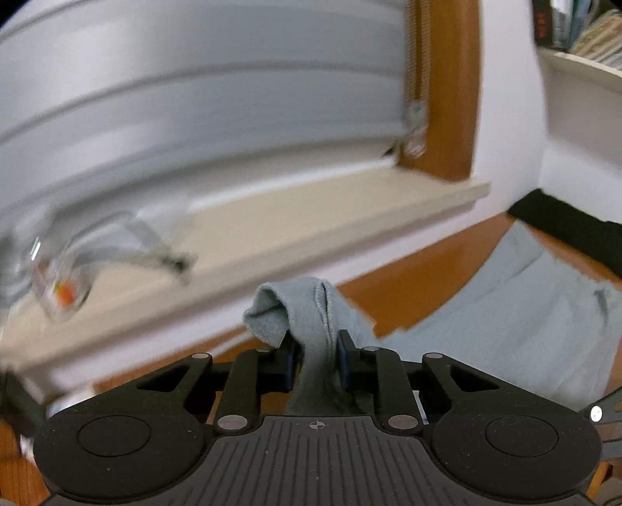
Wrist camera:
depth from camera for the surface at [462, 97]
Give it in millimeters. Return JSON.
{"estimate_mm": 335}

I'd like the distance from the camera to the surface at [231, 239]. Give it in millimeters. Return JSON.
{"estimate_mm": 280}

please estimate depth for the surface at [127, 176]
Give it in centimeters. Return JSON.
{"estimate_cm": 23.7}

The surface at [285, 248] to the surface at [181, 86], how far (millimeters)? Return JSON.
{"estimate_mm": 203}

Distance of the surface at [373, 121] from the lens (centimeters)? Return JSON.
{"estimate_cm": 37.7}

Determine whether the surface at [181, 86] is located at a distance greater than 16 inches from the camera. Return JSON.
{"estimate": false}

